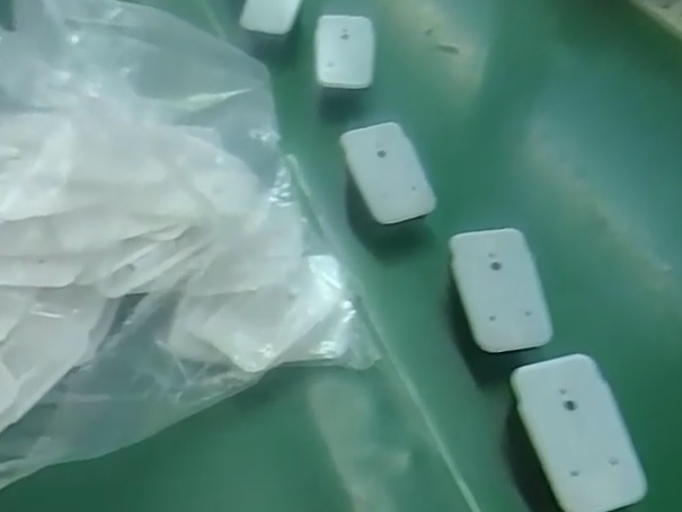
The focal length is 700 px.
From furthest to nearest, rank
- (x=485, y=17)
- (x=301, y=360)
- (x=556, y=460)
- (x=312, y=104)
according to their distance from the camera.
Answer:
(x=485, y=17) → (x=312, y=104) → (x=301, y=360) → (x=556, y=460)

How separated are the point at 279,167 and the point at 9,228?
0.141 m

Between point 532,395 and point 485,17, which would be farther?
point 485,17

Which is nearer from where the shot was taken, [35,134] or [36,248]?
[36,248]

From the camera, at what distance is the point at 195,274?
1.207 ft

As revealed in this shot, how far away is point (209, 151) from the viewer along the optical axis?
405 millimetres

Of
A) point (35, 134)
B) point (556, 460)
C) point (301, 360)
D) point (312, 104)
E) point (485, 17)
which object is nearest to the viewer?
point (556, 460)

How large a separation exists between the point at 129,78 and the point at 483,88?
0.560m

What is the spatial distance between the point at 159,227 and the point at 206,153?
55 mm

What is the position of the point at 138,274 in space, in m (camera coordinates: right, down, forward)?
(-0.108, 0.010, 0.371)

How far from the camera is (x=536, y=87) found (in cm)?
77.5

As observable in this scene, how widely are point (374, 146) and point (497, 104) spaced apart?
0.453 meters

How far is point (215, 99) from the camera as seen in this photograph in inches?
15.30

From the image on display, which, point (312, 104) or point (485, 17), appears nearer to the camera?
point (312, 104)

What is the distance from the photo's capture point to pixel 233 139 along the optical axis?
15.86 inches

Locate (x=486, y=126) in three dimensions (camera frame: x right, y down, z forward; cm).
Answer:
(18.2, -16.1, 87.3)

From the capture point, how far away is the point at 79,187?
0.374 m

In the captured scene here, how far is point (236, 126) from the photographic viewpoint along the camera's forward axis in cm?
39.9

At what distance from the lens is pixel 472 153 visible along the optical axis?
90.9 cm

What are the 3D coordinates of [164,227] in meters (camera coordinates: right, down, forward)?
(-0.096, -0.016, 0.378)

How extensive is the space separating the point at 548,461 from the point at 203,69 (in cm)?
26.2

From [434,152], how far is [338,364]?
0.620m

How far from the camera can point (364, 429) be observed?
334mm
